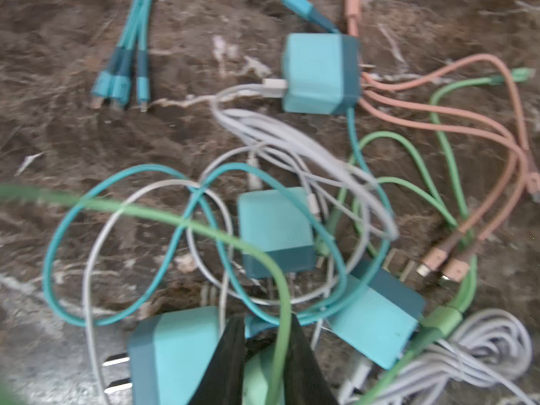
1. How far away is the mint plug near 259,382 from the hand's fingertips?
5.4 centimeters.
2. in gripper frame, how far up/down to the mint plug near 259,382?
5.4 centimeters down.
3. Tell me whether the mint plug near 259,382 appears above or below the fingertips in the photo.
Below.
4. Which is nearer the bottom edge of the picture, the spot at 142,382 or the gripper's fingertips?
The spot at 142,382.
